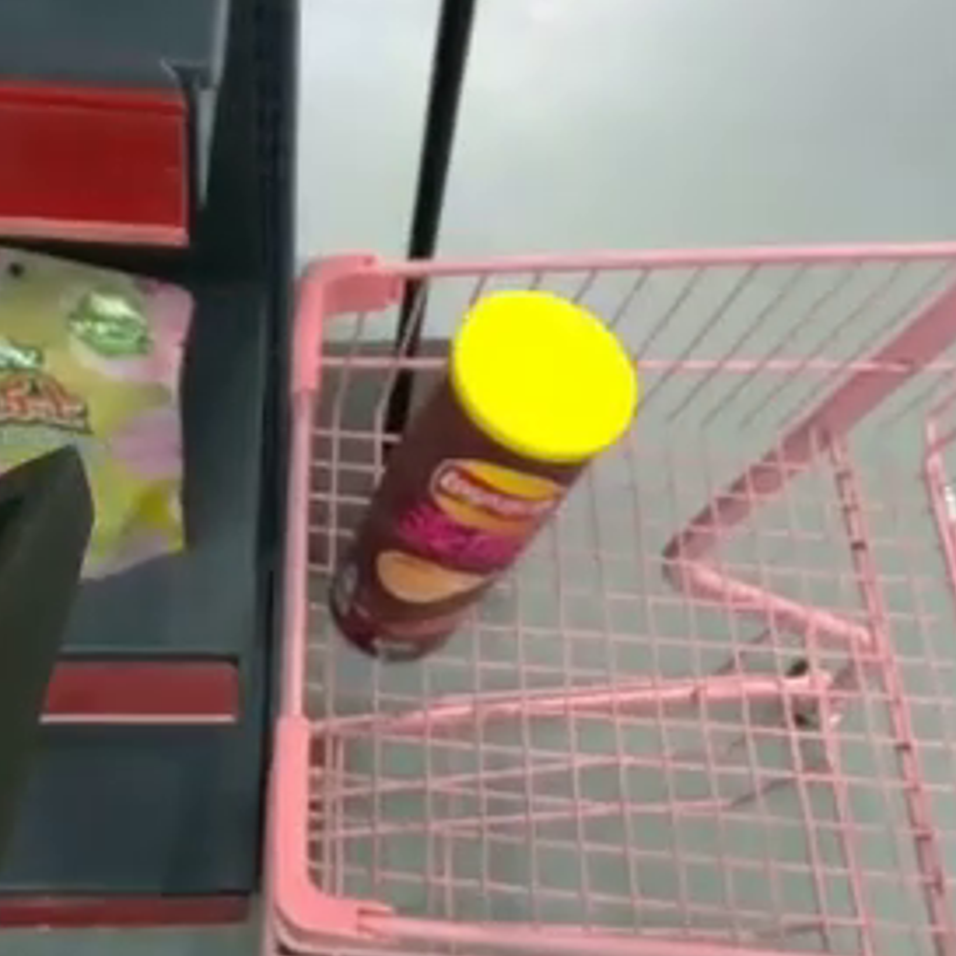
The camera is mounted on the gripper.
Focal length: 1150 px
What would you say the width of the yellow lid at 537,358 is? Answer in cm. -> Approximately 7 centimetres.
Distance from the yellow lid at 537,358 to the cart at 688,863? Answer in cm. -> Approximately 84 centimetres.
